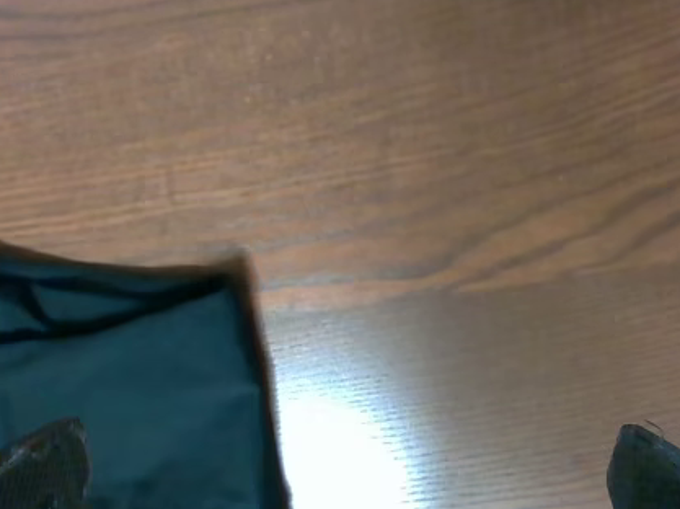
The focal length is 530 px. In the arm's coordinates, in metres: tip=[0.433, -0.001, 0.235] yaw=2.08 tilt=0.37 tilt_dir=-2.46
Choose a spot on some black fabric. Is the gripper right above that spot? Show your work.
Black fabric: at (33, 343)
Going straight down, the gripper lands at: (376, 301)
Offset right in the image ≈ -0.227 m
Offset up in the image ≈ -0.030 m
Image right, in the arm's axes = (cos(yaw), sin(yaw)) = (cos(2.08), sin(2.08)) = (-0.487, 0.873)
Image up, in the arm's axes = (-sin(yaw), cos(yaw)) = (-0.873, -0.487)
Move = offset right * image right + offset up * image up = -0.227 * (-0.487, 0.873) + (-0.030) * (-0.873, -0.487) = (0.137, -0.184) m
Target = tip + move = (0.433, -0.001) + (0.137, -0.184) = (0.570, -0.185) m
Distance to move = sqrt(0.137^2 + (-0.184)^2) = 0.229 m
Lined up (within 0.02 m)? 0.229 >= 0.02, so no
